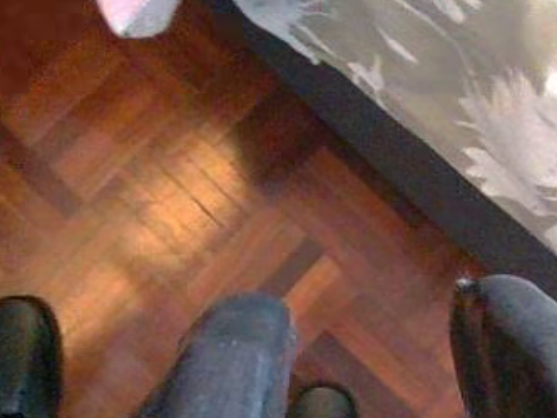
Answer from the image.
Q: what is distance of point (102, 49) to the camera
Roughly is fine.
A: ~28 in
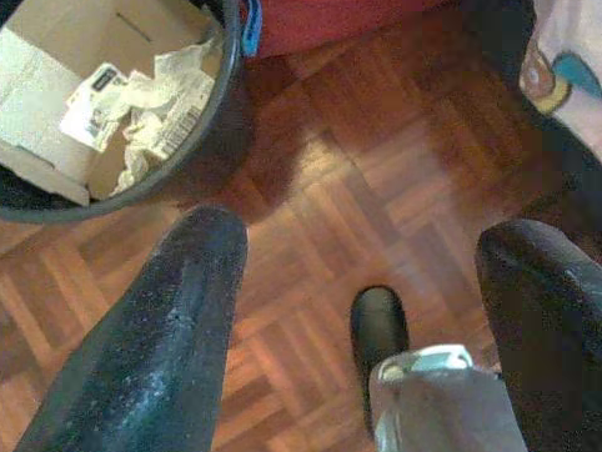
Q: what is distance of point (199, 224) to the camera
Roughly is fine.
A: ~4 in
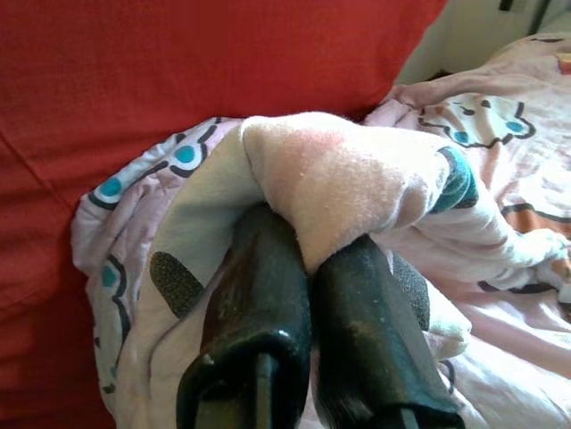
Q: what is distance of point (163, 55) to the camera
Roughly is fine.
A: ~14 in
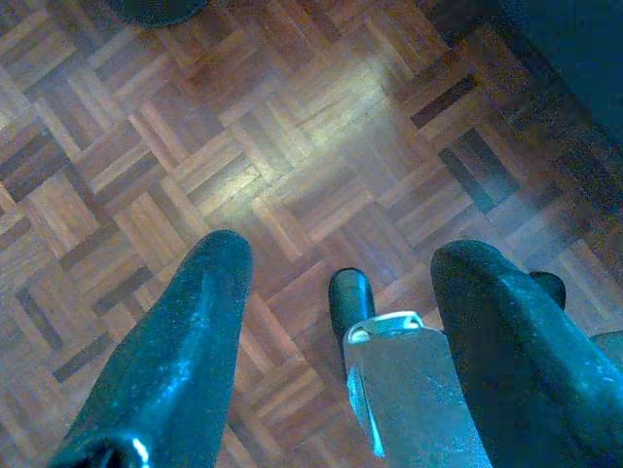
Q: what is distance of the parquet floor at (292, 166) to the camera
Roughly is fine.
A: ~26 in
